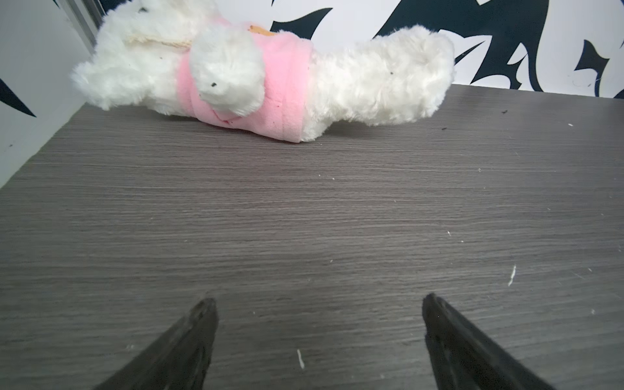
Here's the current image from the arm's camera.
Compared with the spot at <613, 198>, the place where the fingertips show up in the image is lower.
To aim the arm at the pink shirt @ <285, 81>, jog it 2.7 cm left and 8.0 cm up.
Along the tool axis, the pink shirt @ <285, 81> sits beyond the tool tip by 13.4 cm.
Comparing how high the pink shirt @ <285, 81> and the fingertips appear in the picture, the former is higher.
